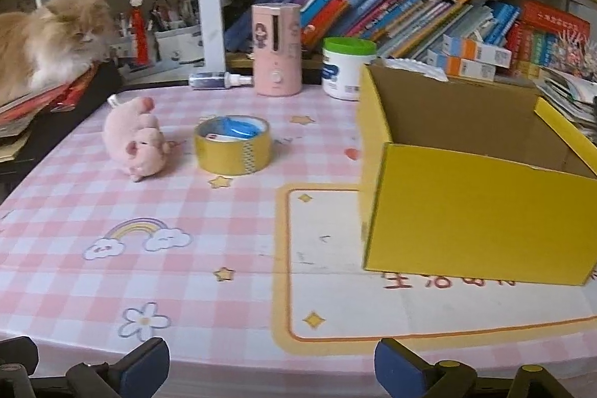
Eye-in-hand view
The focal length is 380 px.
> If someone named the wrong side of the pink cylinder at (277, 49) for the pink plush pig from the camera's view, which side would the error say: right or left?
Right
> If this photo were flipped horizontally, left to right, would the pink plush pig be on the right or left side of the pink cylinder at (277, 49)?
Right
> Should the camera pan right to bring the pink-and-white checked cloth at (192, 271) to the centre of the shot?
No
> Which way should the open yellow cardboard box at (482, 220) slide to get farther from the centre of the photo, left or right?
Right
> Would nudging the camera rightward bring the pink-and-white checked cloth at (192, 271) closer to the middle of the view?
No
